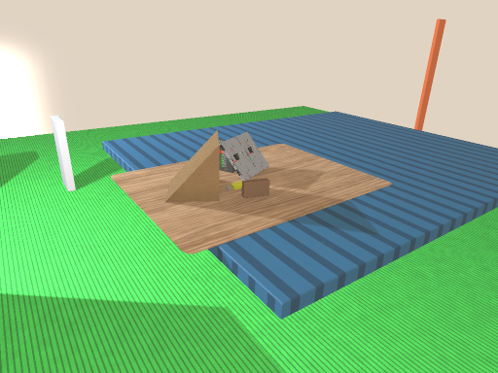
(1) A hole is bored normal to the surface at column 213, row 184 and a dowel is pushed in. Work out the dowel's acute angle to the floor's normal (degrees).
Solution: Approximately 90 degrees
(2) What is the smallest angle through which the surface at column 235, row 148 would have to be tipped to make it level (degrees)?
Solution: Approximately 50 degrees
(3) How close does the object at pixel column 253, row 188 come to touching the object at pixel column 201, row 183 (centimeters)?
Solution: Approximately 5.1 centimetres
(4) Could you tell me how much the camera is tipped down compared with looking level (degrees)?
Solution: Approximately 23 degrees
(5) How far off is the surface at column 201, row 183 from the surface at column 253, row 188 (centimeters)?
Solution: Approximately 11.6 centimetres
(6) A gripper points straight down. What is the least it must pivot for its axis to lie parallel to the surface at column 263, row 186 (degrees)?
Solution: Approximately 1 degree
